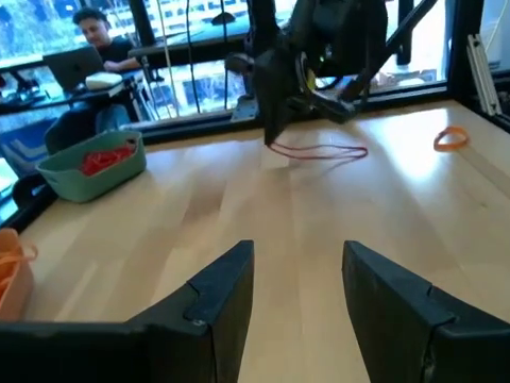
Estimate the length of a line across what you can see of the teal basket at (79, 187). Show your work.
Physical size ~ 14.7 cm
Edges: (51, 186), (143, 145)
Size in the image = sqrt((143 - 51)**2 + (186 - 145)**2) = 101 px
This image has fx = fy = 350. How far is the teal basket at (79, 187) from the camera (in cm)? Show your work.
Depth = focal length * physical size / size in the image = 350 * 14.7 / 101 = 50.9 cm
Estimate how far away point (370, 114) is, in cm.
63.7
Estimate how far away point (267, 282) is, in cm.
31.5
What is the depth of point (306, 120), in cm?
66.2
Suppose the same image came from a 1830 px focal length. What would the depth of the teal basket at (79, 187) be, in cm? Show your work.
Depth = focal length * physical size / size in the image = 1830 * 14.7 / 101 = 266.3 cm
